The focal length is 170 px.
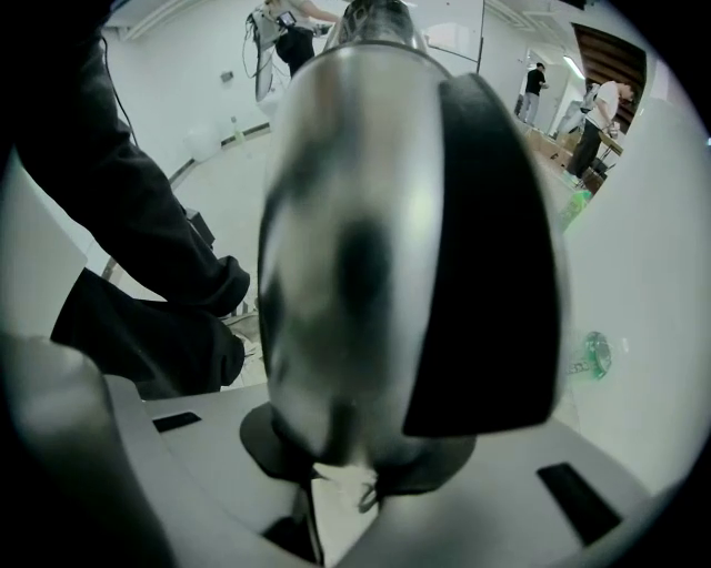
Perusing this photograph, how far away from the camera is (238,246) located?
50.5 centimetres

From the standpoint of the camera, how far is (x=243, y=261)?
0.47 meters

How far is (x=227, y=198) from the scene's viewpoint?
0.72m

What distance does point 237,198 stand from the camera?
69.6cm

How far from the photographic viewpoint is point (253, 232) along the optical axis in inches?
21.00

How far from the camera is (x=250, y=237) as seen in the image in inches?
20.46

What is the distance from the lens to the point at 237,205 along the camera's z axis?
2.143 feet

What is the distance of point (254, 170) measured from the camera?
0.87 m
